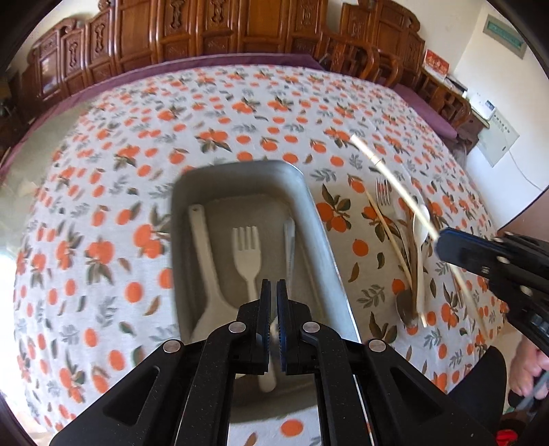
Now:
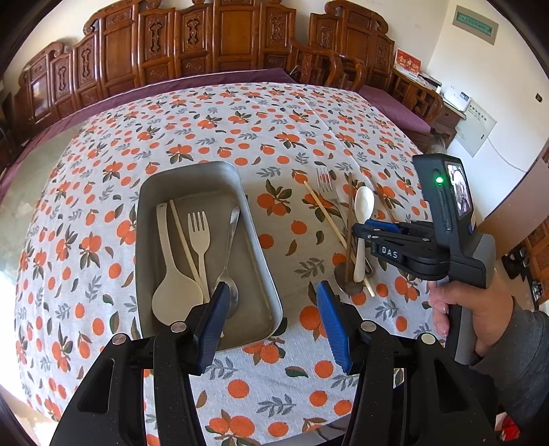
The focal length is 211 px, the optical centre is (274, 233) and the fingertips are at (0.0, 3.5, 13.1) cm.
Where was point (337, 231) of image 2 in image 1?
[399, 253]
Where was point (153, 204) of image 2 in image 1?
[184, 205]
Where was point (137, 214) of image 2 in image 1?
[168, 218]
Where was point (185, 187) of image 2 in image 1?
[228, 187]
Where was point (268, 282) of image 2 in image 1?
[341, 310]
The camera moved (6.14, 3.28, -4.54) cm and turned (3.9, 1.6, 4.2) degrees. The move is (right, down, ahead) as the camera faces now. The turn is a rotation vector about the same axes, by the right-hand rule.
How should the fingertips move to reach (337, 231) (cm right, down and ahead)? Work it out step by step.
Match in image 1: (399, 253)
Lens distortion: too large to triangulate
Depth by eye ≈ 27.5 cm
Right of the camera ≈ 8.5 cm
Down from the camera ≈ -0.3 cm
From the fingertips = (right, down, depth) − fingertips = (8.5, -0.3, 27.5) − (0.0, 3.5, 13.1) = (8.5, -3.8, 14.4) cm
Between the fingers? no
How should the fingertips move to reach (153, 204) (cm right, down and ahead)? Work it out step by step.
Match in image 1: (184, 205)
Lens distortion: too large to triangulate
Depth by eye ≈ 23.7 cm
Right of the camera ≈ -15.5 cm
Down from the camera ≈ -3.7 cm
From the fingertips = (right, down, depth) − fingertips = (-15.5, -3.7, 23.7) − (0.0, 3.5, 13.1) = (-15.5, -7.2, 10.6) cm
Between the fingers? no
